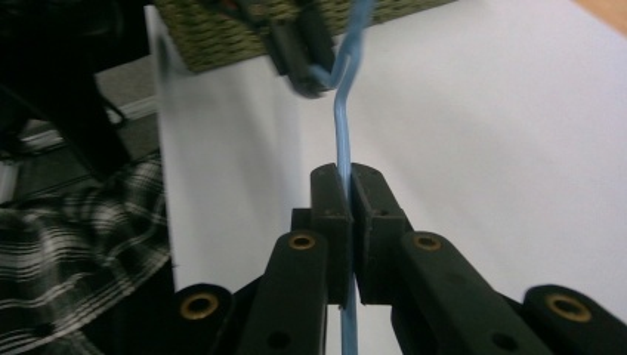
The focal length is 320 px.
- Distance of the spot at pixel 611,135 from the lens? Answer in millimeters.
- Approximately 283 mm.
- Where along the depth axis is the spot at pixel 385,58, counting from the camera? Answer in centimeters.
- 36 cm.
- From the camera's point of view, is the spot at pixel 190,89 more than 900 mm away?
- no
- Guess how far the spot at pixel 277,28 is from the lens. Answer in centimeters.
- 14 cm from the camera.
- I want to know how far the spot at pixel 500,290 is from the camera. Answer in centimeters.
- About 23 cm.
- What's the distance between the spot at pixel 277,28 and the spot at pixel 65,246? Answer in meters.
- Estimated: 0.29 m.
